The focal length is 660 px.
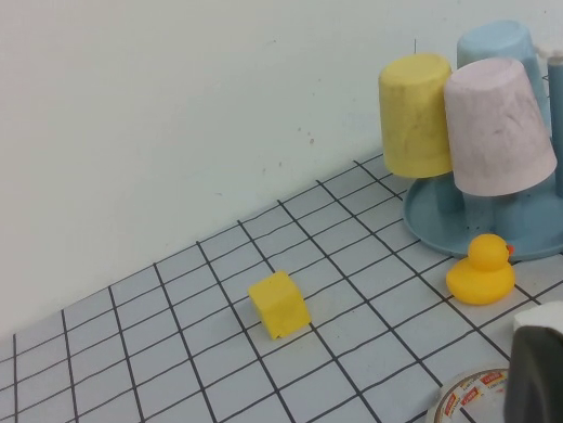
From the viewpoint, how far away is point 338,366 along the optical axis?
478 mm

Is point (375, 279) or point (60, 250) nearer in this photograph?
point (375, 279)

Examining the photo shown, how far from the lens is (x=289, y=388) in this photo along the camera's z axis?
47.5cm

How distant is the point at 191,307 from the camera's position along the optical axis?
595 mm

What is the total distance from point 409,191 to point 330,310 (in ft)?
0.517

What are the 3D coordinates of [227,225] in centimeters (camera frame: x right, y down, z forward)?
(-5.6, 1.4, 69.5)

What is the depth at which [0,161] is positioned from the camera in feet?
1.905

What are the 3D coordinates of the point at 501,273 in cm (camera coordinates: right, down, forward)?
(16.0, 4.5, 47.4)

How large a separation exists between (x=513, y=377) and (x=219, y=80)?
54.6cm

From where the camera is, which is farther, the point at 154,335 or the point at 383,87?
the point at 154,335

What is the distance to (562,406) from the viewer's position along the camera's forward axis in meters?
0.080

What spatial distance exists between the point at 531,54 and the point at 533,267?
0.534ft

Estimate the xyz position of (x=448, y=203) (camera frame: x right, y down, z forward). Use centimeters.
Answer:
(14.7, -0.7, 57.5)

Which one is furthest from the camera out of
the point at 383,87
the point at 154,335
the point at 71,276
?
the point at 71,276

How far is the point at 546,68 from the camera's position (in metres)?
0.521

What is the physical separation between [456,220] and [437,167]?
6.9 centimetres

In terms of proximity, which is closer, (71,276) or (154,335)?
(154,335)

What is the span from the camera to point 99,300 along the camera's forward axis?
653mm

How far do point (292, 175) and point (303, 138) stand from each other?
0.042 m

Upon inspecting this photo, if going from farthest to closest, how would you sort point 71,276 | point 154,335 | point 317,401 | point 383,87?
point 71,276 → point 154,335 → point 383,87 → point 317,401

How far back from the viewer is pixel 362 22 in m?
0.662

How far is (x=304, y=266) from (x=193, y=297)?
4.19 inches

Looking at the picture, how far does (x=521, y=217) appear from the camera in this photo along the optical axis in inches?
20.46
